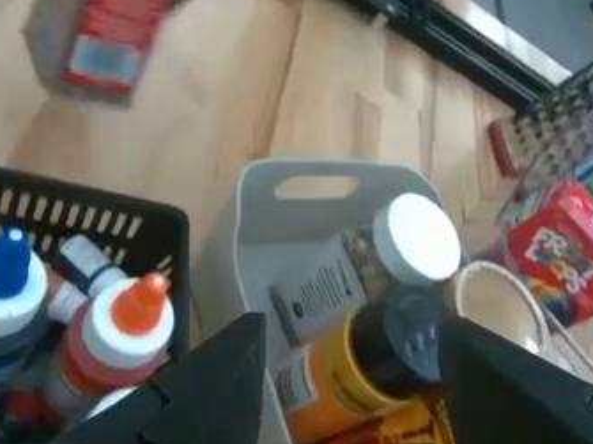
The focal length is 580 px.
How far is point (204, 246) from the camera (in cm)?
30.3
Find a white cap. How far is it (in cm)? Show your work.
Position in the image: (415, 232)
Opposite edges: (387, 205), (445, 278)
Size in pixels = √((445 − 387)² + (278 − 205)²) = 93 px
Actual size ≈ 4.3 cm
Depth = focal length × actual size / size in pixels = 580 × 4.3 / 93 = 26.8 cm
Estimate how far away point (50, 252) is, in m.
0.27
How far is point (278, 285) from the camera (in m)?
0.33
